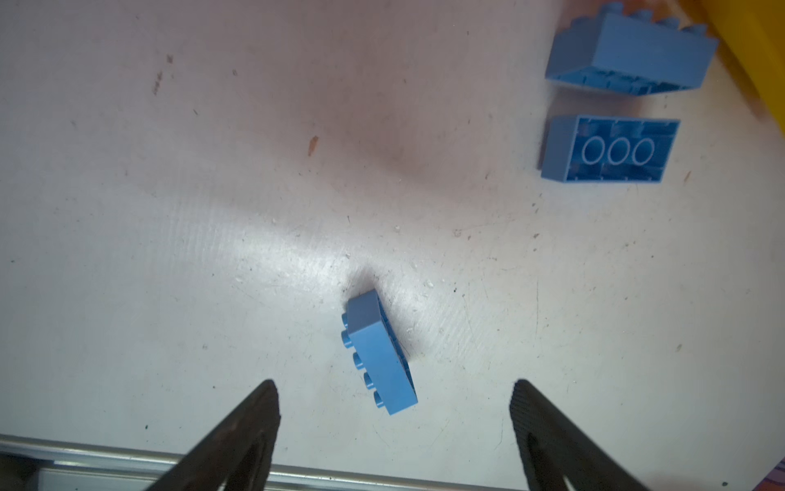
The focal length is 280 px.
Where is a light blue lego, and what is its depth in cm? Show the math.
Pixel: (595, 147)
Opposite edges: (546, 147), (669, 153)
Apparent span = √((669 - 546)² + (153 - 147)²) = 123 px
Actual span ≈ 6.8 cm
Depth = focal length · actual span / apparent span = 280 · 6.8 / 123 = 15.5 cm
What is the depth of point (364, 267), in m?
0.167
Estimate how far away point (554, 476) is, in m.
0.077
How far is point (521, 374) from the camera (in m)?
0.221
